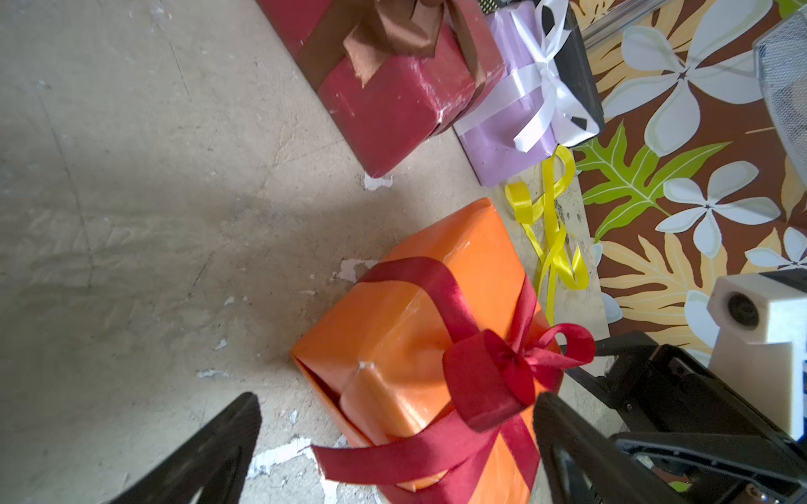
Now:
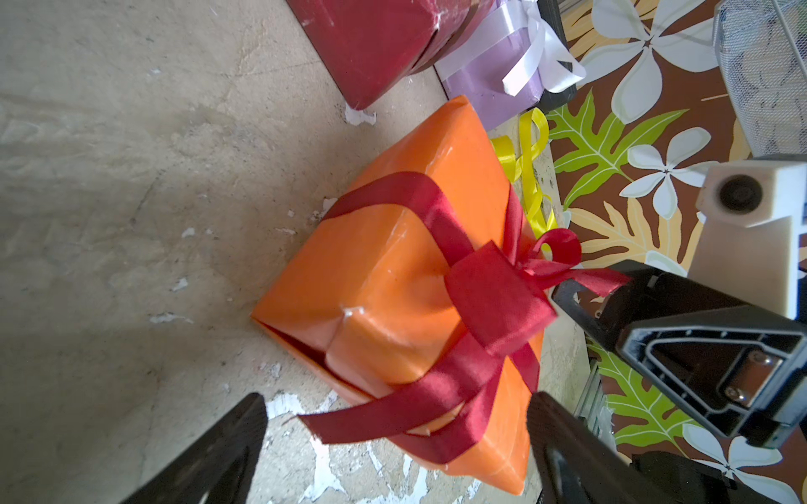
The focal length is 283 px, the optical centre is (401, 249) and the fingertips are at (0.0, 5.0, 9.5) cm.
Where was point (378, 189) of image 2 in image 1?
[401, 267]
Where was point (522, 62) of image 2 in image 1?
[533, 121]
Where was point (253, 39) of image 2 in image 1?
[288, 132]
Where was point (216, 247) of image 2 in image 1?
[250, 311]
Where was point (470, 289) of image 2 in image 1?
[462, 370]
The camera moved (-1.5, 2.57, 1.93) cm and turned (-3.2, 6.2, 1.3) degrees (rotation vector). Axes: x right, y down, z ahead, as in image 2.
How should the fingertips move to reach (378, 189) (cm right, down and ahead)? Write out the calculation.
Same point in image 1: (401, 267)
Lens distortion: small
Without the rotation = (401, 267) rotated by (3.2, -6.2, -1.3) degrees = (371, 252)
Shift in y = 252 - 189 = 63 px
Pixels from centre = 252 - 249 = 3 px
Depth = (focal length * move down - pixels from centre * move ahead) / shift = (283 * 2.57 - 3 * 1.93) / 63 = (727.31 - 5.79) / 63 = 721.52 / 63 = 11.5 cm
Right of the camera = (x - centre x) * depth / focal length = (378 - 401) * 11.5 / 283 = -0.9 cm
Down from the camera = (y - centre y) * depth / focal length = (189 - 249) * 11.5 / 283 = -2.4 cm
From the fingertips = (right, down, depth) - fingertips = (-0.9, -2.4, 11.5) - (0.0, 5.0, 9.5) = (-0.9, -7.4, 2.0) cm
Is that point where the fingertips would close? no
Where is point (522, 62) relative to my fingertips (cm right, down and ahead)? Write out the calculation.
Same point in image 1: (533, 121)
Lens distortion: small
Without the rotation = (533, 121) rotated by (3.2, -6.2, -1.3) degrees = (497, 105)
Shift in y = 105 - 62 = 43 px
Pixels from centre = 105 - 249 = -144 px
Depth = (focal length * move down - pixels from centre * move ahead) / shift = (283 * 2.57 - (-144) * 1.93) / 43 = (727.31 - (-277.92)) / 43 = 1005.23 / 43 = 23.4 cm
Right of the camera: about 10.0 cm
Down from the camera: about -14.6 cm
From the fingertips = (right, down, depth) - fingertips = (10.0, -14.6, 23.4) - (0.0, 5.0, 9.5) = (10.0, -19.6, 13.9) cm
Is that point where the fingertips would close? no
